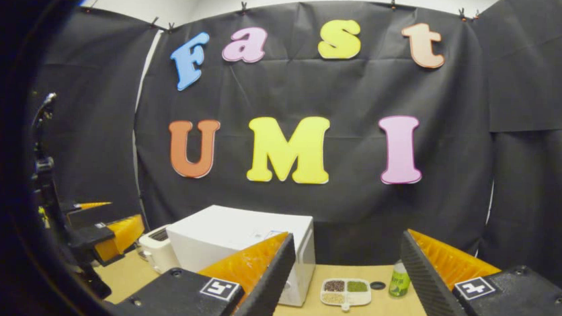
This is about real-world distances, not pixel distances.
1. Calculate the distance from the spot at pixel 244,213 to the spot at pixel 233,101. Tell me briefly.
They're about 544 mm apart.
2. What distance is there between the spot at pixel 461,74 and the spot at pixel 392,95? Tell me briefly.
I'd say 371 mm.
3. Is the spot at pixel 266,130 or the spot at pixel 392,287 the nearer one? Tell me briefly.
I'd say the spot at pixel 392,287.
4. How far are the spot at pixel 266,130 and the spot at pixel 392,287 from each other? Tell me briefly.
Somewhere around 807 mm.
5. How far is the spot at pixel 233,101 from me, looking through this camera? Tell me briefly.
Maybe 931 mm.
